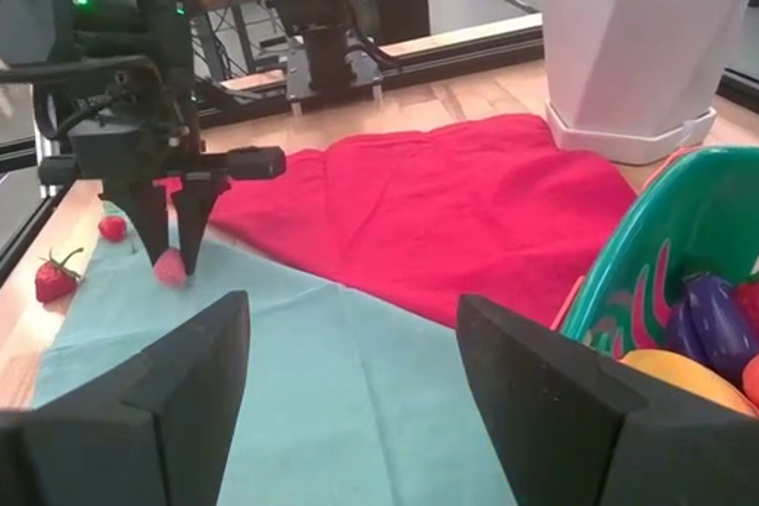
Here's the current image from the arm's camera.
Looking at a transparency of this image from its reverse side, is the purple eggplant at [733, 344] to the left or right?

left

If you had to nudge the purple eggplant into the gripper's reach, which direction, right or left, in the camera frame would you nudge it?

left

